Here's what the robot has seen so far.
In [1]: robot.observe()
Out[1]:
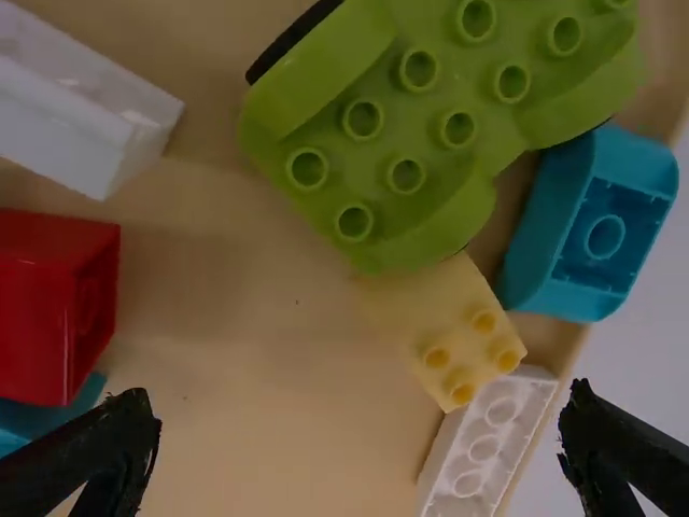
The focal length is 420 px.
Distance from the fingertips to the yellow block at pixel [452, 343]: 3.9 cm.
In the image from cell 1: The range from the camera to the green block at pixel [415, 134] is 9.7 cm.
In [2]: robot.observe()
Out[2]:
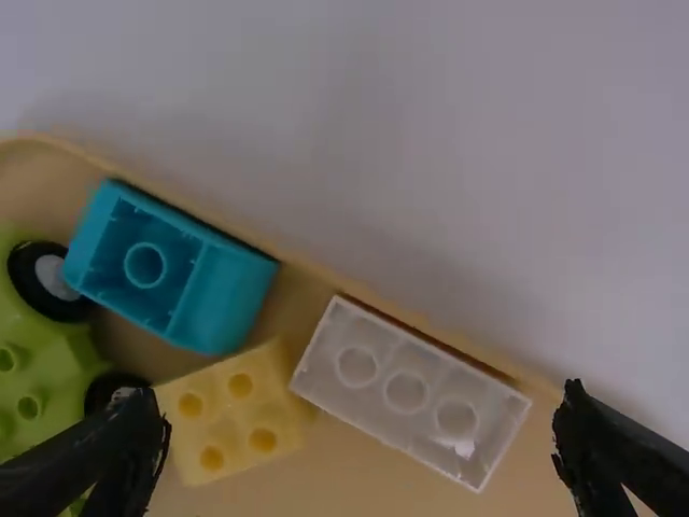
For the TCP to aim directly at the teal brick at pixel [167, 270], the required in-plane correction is 5.3 cm to the left and 1.8 cm up.
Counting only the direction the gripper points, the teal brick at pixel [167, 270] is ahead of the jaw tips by 3.6 cm.
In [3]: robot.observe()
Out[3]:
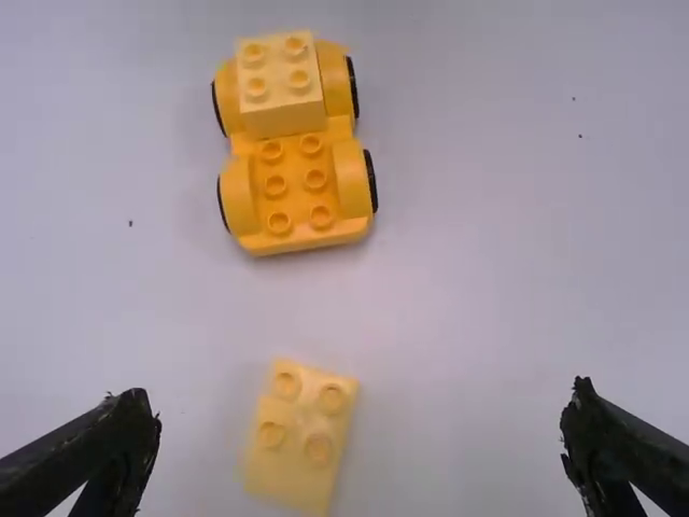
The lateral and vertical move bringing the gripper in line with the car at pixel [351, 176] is 0.1 cm to the left and 3.3 cm up.
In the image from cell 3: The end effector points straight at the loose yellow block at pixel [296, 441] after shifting 1.9 cm to the left and 4.1 cm down.
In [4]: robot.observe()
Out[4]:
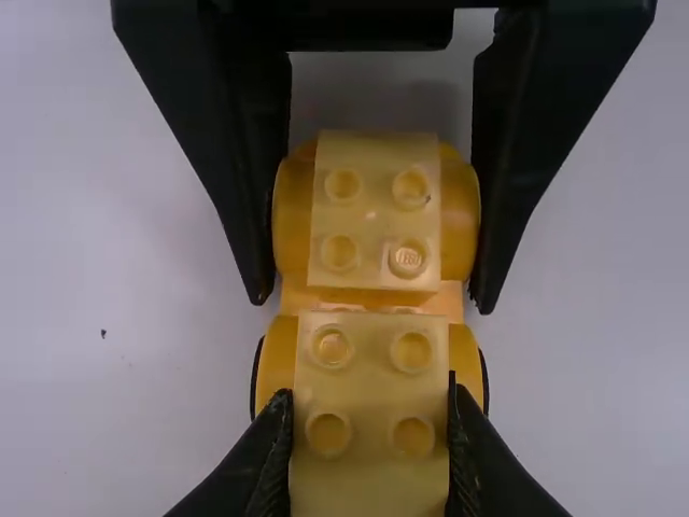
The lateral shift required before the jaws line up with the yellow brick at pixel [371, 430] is 0.3 cm to the right.
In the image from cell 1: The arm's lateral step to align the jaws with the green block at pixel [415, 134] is 1.4 cm to the right.
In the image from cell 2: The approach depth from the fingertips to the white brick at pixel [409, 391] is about 2.4 cm.
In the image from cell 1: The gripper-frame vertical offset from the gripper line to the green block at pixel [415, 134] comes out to 5.7 cm up.
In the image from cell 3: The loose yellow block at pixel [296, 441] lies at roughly 13.9 cm from the camera.
